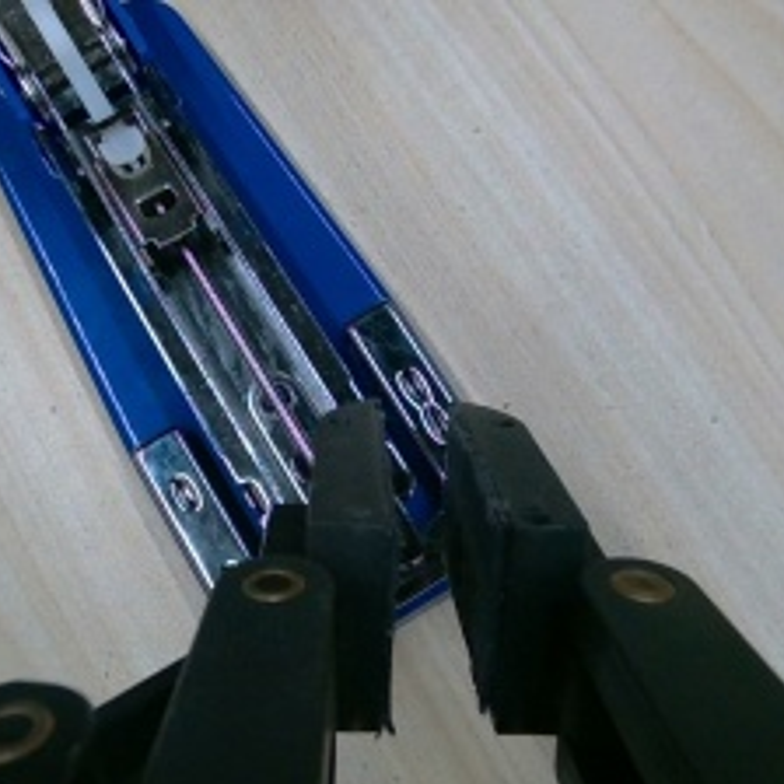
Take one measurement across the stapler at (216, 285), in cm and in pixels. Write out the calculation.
Physical size ~ 5.3 cm
Edge pixels: (84, 361), (331, 221)
Size in the image = sqrt((331 - 84)**2 + (361 - 221)**2) = 284 px
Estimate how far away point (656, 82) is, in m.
0.159
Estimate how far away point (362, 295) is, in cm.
14.1
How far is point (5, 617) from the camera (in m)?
0.144
